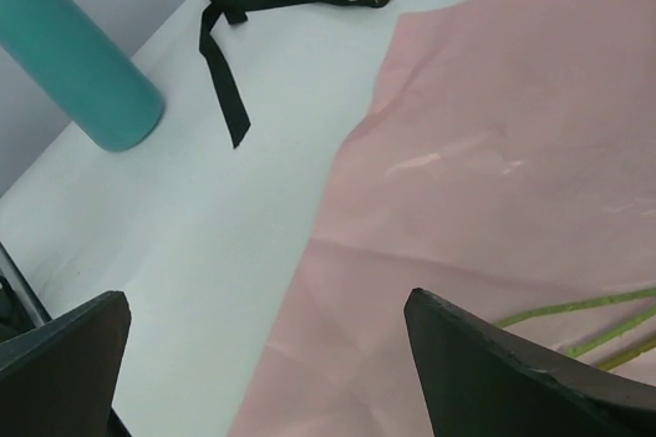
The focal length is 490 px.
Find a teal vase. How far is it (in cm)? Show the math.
Pixel: (55, 41)
Endpoints: (33, 77), (90, 20)
Apparent size = √((90 - 33)² + (77 - 20)²) = 81 px
Real size ≈ 8.2 cm
Depth = focal length × real size / apparent size = 490 × 8.2 / 81 = 49.6 cm
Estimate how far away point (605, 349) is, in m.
0.281
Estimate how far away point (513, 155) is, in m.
0.363
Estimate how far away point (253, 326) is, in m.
0.393
